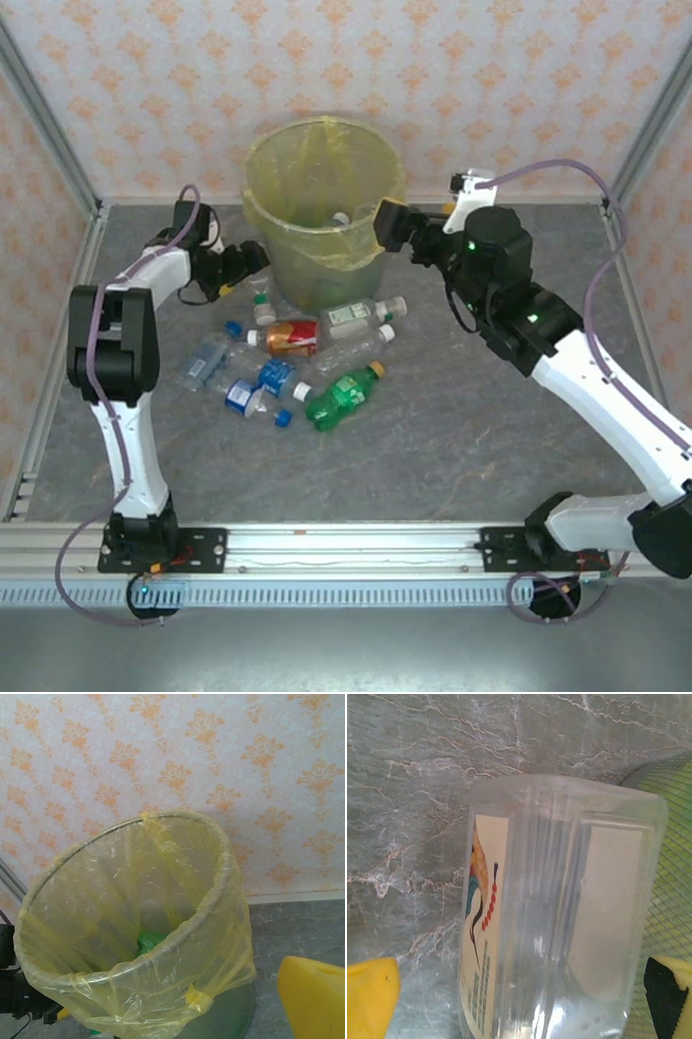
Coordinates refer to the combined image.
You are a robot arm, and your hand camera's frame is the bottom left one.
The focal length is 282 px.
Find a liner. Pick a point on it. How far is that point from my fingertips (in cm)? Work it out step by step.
Where the fingertips would meet: at (137, 969), depth ≈ 9.3 cm
Liner: at (220, 931), depth ≈ 22.8 cm
Ahead = object depth − fingertip depth = 22.8 − 9.3 = 13.5 cm
Right of the fingertips ≈ 6.8 cm
Down from the fingertips ≈ 2.0 cm
Distance = √(ahead² + right² + down²) = √(13.5² + 6.8² + 2.0²) = 15.2 cm
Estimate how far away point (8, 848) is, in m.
0.764
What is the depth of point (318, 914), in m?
0.492
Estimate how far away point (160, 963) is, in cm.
21.5
